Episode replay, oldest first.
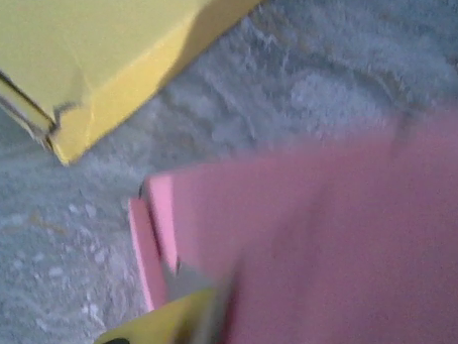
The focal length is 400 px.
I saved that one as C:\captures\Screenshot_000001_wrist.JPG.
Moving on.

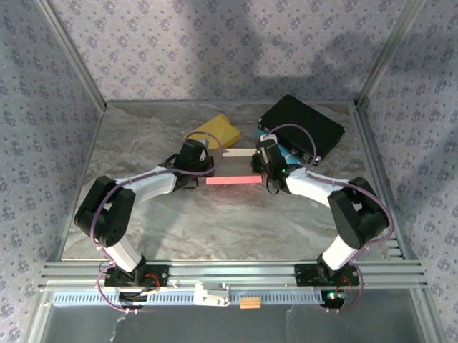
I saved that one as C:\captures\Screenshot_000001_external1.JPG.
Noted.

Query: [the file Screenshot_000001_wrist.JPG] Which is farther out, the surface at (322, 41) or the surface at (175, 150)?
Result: Looks like the surface at (322, 41).
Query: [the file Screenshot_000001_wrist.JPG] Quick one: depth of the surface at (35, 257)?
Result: Depth: 143 millimeters.
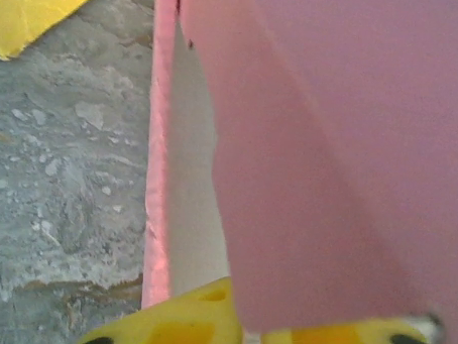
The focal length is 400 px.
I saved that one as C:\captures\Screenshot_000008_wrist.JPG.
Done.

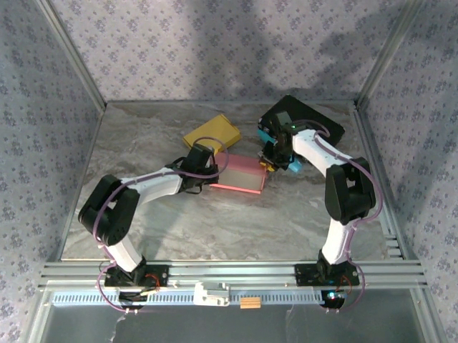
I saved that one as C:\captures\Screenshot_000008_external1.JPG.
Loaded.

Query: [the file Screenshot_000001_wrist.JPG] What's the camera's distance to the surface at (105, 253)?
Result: I'd say 151 millimeters.
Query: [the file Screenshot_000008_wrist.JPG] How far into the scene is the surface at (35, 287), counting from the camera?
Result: It's roughly 126 millimeters from the lens.
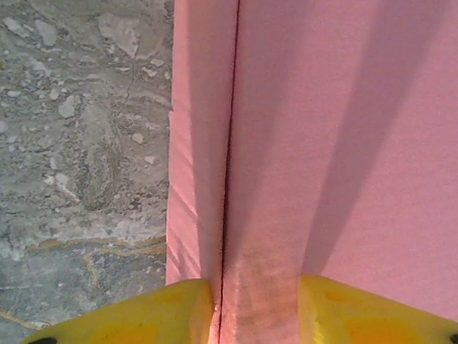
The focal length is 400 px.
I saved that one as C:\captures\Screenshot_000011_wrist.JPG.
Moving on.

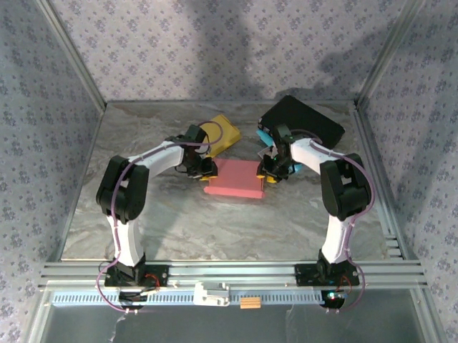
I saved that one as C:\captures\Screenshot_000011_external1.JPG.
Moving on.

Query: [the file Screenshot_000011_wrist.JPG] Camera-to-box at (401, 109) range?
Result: That's 105 millimeters.
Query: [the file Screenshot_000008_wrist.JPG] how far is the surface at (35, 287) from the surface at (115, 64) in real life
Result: Somewhere around 76 millimeters.
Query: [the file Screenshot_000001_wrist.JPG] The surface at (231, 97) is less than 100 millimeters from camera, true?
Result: No.
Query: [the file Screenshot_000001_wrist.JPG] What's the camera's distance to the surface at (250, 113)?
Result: The depth is 180 millimeters.
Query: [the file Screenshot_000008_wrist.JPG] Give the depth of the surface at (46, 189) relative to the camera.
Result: I'd estimate 128 millimeters.
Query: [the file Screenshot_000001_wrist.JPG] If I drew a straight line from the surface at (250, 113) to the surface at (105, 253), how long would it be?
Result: Roughly 85 millimeters.
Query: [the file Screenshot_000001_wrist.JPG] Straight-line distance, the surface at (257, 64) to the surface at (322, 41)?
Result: ~41 millimeters
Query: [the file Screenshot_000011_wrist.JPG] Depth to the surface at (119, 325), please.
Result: The depth is 72 millimeters.
